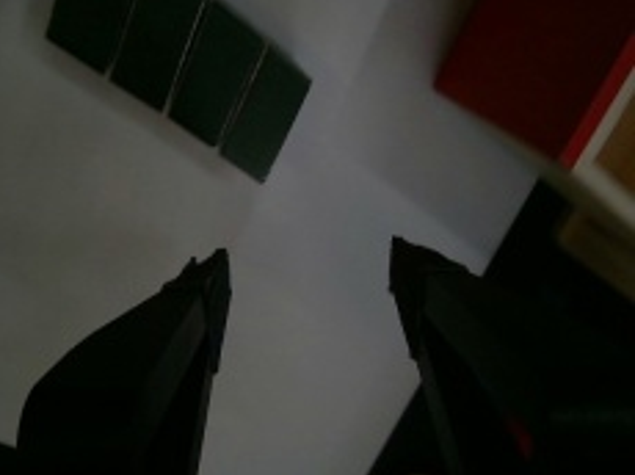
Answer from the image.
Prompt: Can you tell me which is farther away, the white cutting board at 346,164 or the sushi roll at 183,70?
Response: the white cutting board

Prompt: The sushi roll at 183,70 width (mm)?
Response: 25 millimetres

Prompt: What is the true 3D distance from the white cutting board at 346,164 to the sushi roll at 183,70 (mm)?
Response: 92 millimetres

